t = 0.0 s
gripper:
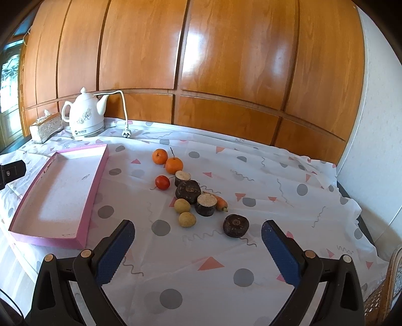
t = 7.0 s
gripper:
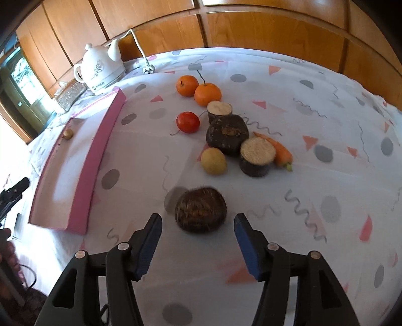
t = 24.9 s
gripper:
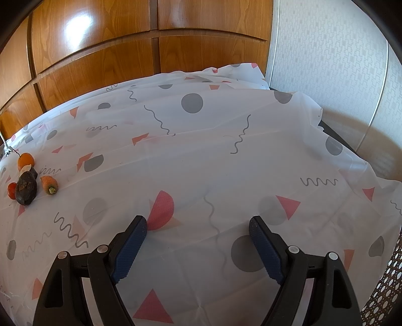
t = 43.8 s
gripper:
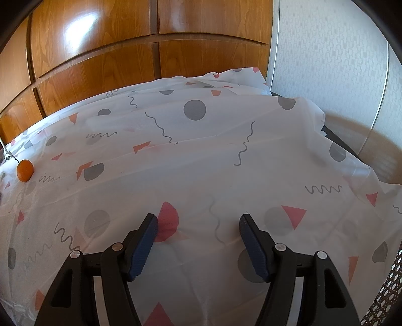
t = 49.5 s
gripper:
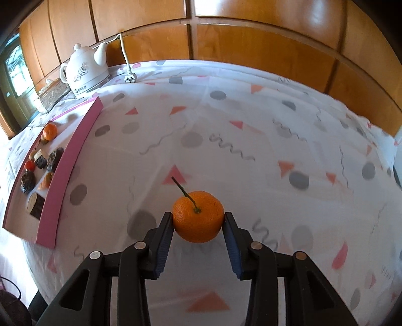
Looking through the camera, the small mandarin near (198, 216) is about 0.101 m away.
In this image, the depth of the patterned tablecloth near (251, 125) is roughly 0.216 m.
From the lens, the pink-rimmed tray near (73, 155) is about 0.173 m away.
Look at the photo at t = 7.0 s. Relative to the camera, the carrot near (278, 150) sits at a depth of 0.141 m.
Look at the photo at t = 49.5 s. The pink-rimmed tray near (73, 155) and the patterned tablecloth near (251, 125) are 0.273 m apart.
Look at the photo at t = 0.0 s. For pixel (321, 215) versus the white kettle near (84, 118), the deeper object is the white kettle near (84, 118).
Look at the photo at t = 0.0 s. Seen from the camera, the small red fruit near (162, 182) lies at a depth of 0.294 m.
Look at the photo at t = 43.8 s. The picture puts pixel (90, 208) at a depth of 0.124 m.
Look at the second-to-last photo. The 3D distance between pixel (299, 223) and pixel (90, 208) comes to 0.200 m.
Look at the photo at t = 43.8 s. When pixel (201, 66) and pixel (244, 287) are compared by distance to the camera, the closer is pixel (244, 287).
